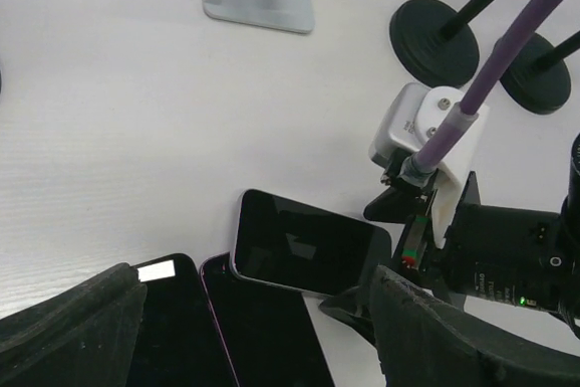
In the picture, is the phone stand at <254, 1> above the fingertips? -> Yep
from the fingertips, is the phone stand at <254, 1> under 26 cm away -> Nope
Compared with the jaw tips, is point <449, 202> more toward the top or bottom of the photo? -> Top
